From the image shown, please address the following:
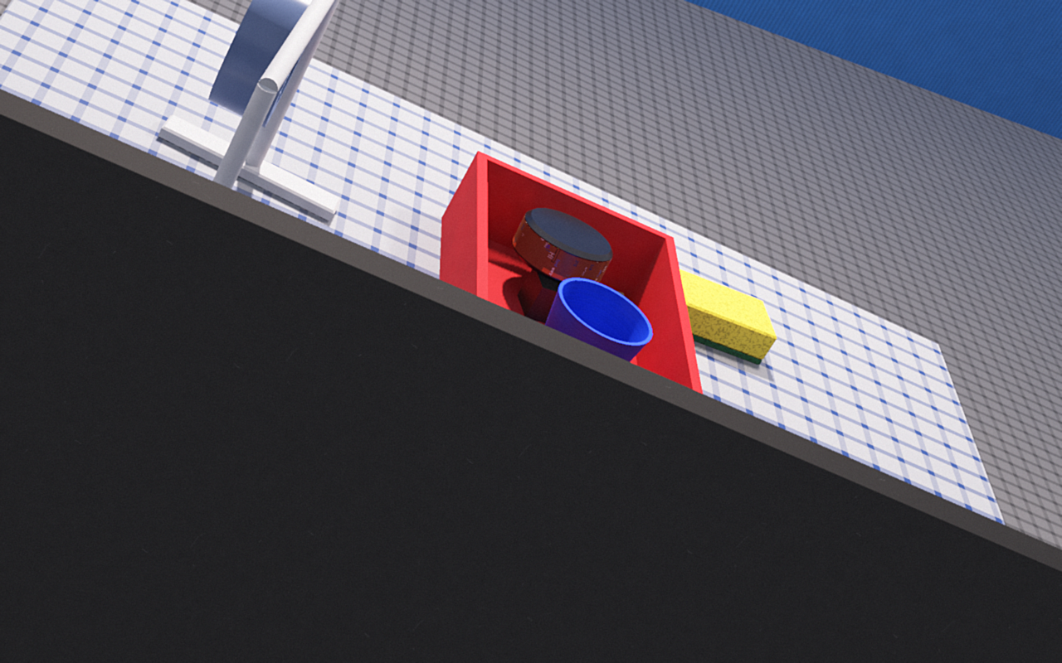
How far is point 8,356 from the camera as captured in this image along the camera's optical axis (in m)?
0.792

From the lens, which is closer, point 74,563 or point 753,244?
point 74,563

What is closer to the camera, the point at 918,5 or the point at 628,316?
the point at 628,316

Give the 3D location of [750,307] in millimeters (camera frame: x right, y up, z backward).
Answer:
(208, 22, -1747)

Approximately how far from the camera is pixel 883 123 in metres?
5.390

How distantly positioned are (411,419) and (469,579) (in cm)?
9.2

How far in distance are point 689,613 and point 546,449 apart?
11.5 centimetres

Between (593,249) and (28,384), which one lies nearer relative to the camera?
(28,384)

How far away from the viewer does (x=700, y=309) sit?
169.5cm

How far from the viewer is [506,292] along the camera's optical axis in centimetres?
160.9

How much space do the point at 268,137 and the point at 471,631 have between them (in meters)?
0.762

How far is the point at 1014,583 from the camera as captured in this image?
85.7 centimetres

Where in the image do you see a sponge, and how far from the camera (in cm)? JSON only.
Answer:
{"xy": [728, 319], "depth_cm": 170.5}

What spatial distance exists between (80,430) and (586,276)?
32.28 inches

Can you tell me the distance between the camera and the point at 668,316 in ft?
5.214

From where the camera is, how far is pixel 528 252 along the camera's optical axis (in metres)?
1.586

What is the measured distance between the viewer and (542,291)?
157.6 cm

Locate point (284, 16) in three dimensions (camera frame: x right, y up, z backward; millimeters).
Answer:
(-185, 237, -1383)
